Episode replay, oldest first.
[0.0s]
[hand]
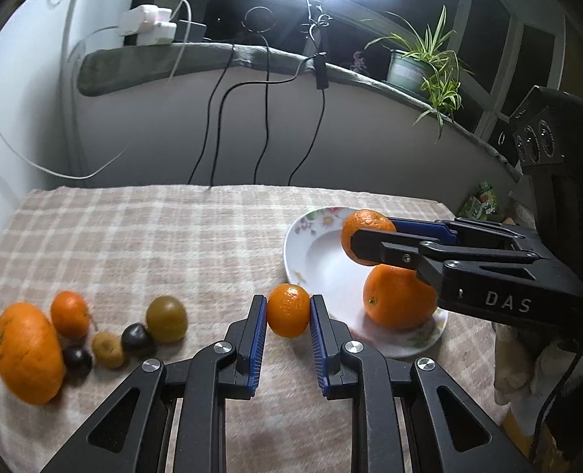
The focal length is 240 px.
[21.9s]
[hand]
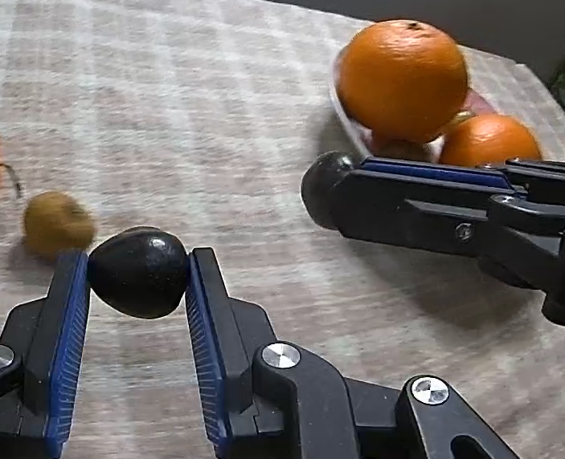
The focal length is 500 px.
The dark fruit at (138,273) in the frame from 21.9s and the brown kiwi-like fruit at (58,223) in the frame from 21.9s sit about 7.0 cm from each other.
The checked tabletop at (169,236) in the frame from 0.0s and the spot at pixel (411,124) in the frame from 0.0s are 54.4 cm apart.
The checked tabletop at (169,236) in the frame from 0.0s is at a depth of 22.4 cm.
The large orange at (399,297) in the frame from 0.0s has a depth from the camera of 16.2 cm.
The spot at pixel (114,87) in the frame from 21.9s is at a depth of 24.2 cm.
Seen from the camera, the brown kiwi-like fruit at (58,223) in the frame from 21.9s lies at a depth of 16.3 cm.
